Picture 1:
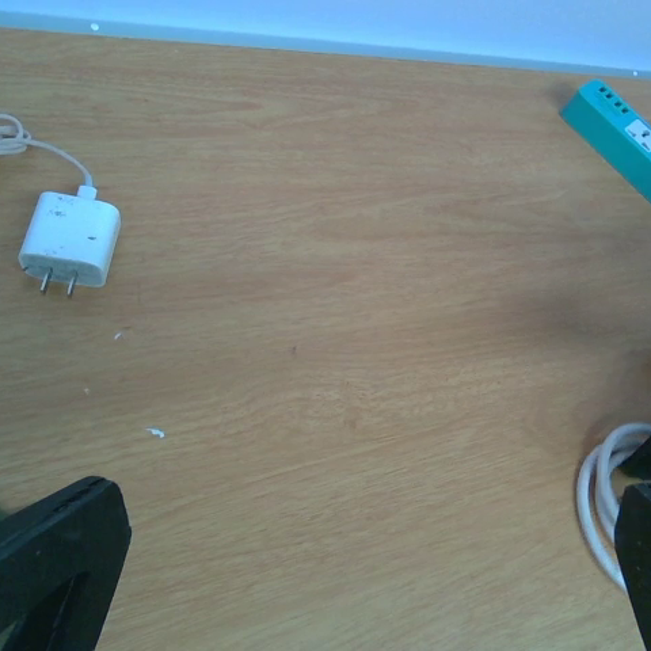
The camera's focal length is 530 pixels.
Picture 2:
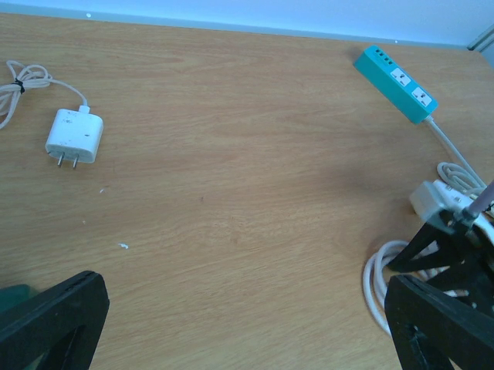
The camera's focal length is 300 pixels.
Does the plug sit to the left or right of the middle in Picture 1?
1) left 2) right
1) left
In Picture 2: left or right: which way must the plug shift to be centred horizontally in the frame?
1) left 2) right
2) right
